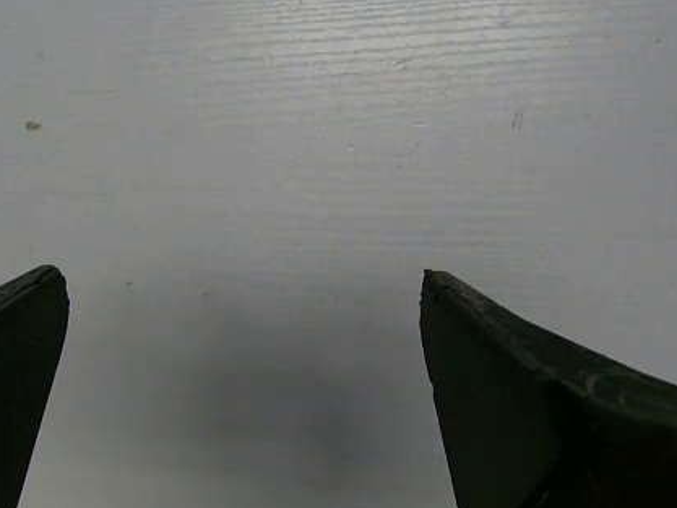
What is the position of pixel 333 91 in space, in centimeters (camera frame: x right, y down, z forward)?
(-0.2, -6.4, 25.0)

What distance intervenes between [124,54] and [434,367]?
18.7 cm

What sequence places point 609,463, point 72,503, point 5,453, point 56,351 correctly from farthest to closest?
point 72,503 → point 56,351 → point 5,453 → point 609,463

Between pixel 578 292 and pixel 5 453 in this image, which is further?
pixel 578 292

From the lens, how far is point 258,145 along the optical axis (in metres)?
0.255

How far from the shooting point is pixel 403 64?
24.8 centimetres

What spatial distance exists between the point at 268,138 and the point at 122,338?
0.352 ft

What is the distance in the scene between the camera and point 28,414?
0.401 ft

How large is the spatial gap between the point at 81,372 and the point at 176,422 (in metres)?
0.047

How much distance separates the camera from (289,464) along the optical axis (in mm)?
277

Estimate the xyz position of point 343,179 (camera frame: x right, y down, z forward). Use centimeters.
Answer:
(0.2, -3.0, 25.6)

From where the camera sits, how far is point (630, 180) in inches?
9.94

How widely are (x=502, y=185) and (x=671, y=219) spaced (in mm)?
63

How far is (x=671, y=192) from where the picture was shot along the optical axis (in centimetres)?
25.3

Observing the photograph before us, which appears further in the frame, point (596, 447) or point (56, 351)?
point (56, 351)

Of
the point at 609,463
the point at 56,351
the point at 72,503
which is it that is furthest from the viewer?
the point at 72,503

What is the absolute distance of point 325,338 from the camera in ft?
0.877

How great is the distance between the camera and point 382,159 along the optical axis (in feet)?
0.834

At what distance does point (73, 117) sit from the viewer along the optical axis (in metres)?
0.255

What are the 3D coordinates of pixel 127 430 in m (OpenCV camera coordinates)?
(-0.093, 0.078, 0.278)

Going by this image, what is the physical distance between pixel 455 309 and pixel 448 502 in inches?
7.07

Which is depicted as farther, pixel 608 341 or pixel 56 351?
pixel 608 341

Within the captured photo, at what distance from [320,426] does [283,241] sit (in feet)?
0.262
